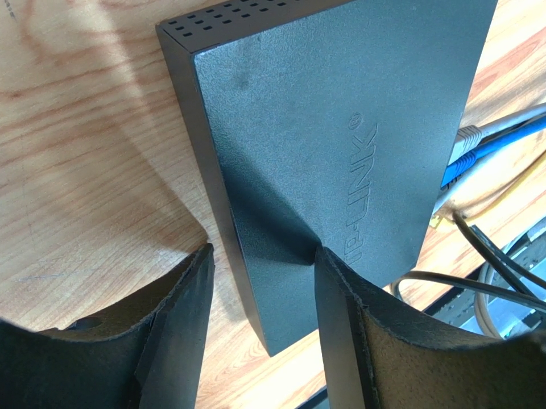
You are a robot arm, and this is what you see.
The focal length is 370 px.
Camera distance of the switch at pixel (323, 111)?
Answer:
0.106 meters
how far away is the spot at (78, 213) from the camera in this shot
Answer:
0.110 meters
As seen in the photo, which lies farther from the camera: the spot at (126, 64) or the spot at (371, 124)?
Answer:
The spot at (371, 124)
